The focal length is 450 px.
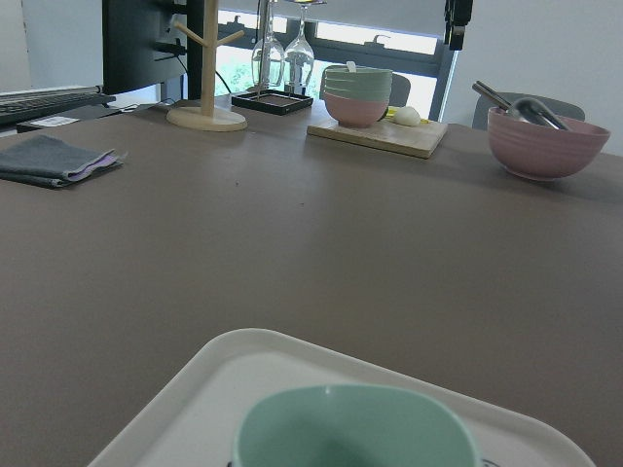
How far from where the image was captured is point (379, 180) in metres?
0.65

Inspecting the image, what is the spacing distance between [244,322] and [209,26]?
628mm

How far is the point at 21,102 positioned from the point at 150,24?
450 mm

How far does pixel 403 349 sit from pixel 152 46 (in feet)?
2.78

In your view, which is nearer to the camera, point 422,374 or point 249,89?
point 422,374

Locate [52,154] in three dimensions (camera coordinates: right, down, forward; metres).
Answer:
(-0.310, -0.098, 0.540)

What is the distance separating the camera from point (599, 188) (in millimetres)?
768

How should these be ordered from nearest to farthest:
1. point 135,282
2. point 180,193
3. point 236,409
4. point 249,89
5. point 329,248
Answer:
point 236,409
point 135,282
point 329,248
point 180,193
point 249,89

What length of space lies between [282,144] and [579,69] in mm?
1674

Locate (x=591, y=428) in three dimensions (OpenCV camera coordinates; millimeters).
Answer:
(163, 113, 263)

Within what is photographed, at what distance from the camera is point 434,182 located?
2.219 ft

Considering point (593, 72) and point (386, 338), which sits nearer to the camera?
point (386, 338)

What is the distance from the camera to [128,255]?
374mm

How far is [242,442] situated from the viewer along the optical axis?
0.542ft

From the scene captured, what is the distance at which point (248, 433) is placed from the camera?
168 millimetres

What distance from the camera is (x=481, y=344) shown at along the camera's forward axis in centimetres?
32.4

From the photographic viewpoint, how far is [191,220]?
0.45m

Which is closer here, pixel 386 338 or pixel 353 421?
pixel 353 421

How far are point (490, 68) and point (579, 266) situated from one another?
1.77 meters

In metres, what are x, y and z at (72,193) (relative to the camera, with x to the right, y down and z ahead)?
(-0.251, -0.045, 0.475)

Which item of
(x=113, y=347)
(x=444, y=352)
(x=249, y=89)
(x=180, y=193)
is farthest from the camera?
(x=249, y=89)

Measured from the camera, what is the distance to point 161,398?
0.23 meters

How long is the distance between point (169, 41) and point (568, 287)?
3.033ft
